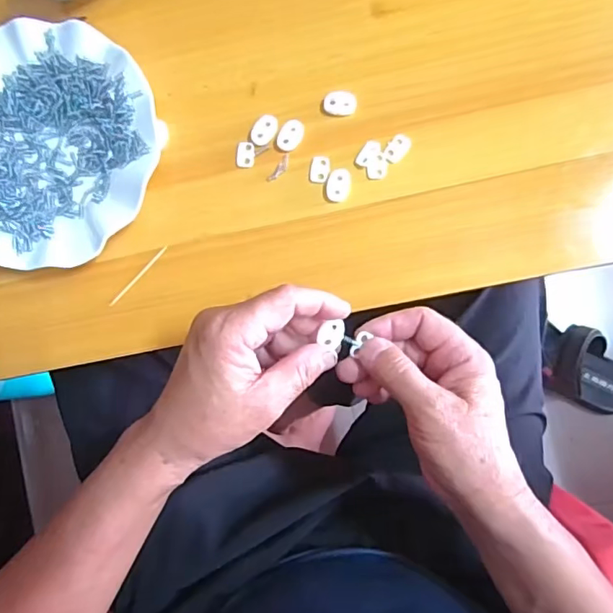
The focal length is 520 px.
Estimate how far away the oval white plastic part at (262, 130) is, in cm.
38.6
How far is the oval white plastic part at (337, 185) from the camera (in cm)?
37.5
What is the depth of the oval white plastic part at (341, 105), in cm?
37.7
